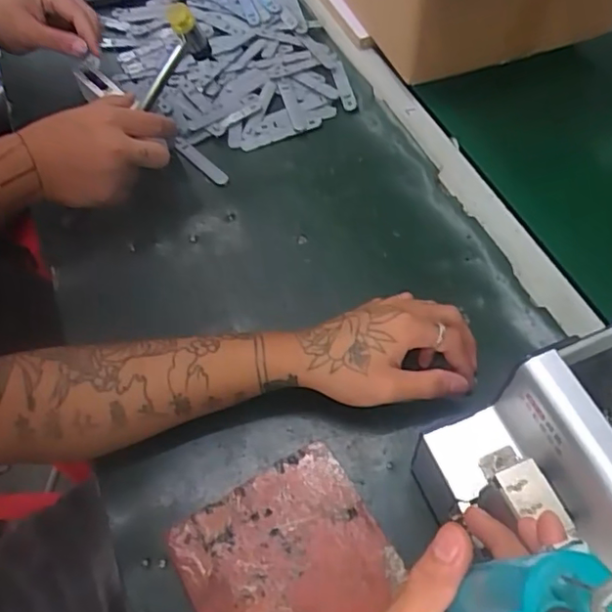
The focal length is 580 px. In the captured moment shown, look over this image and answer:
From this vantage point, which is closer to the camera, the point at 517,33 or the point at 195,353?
the point at 195,353

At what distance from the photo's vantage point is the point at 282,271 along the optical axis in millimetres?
555

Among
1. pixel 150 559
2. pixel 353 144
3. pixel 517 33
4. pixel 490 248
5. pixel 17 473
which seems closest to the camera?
pixel 150 559

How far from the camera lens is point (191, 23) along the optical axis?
0.592 metres

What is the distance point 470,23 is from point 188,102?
37.6cm

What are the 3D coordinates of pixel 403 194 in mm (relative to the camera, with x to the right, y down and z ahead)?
(98, -113, 584)

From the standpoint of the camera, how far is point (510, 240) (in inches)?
22.00

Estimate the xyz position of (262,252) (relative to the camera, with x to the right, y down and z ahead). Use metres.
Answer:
(-0.042, -0.052, 0.564)

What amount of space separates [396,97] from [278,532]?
19.75 inches

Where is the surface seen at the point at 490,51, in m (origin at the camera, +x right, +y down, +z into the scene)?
(0.251, -0.346, 0.788)

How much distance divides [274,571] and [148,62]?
0.629 metres

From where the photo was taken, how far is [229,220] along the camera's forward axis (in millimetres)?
592

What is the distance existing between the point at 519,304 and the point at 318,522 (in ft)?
0.879

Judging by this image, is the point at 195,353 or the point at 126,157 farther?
the point at 126,157

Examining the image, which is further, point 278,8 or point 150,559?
point 278,8

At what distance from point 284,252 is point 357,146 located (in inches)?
6.15

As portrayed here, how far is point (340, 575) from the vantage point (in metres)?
0.378

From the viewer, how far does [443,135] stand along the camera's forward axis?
64.1cm

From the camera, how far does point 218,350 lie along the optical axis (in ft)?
1.472

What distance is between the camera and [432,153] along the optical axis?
24.72 inches

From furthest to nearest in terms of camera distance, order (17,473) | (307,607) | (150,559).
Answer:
(17,473) → (150,559) → (307,607)

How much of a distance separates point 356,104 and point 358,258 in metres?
0.222

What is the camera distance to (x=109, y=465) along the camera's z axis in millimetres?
457
